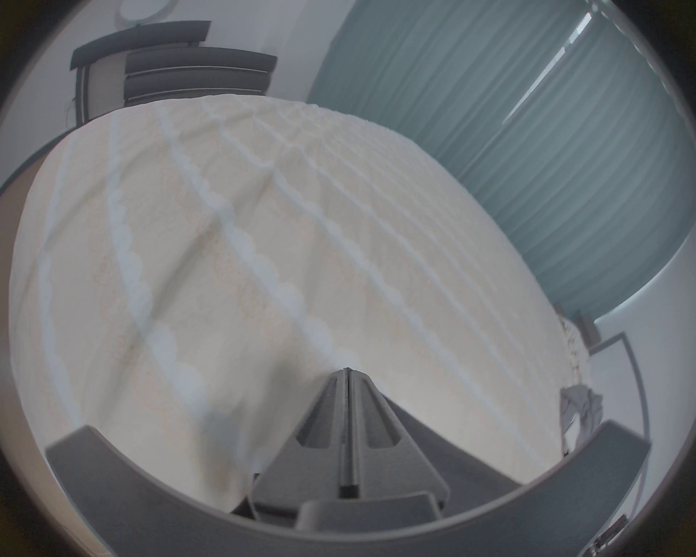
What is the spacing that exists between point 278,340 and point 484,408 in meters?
0.221

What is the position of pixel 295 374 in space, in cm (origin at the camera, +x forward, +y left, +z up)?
(9.9, 3.0, -5.5)

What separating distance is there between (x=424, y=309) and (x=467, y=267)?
0.576 feet

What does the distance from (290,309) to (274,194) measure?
0.113 m

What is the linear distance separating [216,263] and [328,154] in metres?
0.247

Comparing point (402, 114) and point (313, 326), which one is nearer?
point (313, 326)

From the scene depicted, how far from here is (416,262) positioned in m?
0.214

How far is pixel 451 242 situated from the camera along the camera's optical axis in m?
0.305

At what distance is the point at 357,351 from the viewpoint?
0.125 m

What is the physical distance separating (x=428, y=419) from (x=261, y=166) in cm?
28.3

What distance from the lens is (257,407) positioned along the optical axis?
81 mm

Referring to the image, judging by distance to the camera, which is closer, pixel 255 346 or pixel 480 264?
pixel 255 346

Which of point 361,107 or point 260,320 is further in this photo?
point 361,107

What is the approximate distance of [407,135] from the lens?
3.904 ft

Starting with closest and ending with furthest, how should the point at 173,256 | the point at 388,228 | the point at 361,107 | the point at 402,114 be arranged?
the point at 173,256
the point at 388,228
the point at 402,114
the point at 361,107

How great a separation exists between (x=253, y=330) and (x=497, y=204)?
5.127 ft

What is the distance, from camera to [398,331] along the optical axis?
0.150 metres

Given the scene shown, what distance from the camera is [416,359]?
14.4 centimetres

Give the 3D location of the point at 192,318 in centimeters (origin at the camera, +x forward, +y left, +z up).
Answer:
(8.5, 8.5, -2.2)

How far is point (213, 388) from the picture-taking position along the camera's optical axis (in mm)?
75

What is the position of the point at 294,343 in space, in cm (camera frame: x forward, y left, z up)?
(10.8, 3.1, -3.9)

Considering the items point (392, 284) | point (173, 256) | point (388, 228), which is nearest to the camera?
point (173, 256)

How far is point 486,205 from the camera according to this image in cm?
110.0
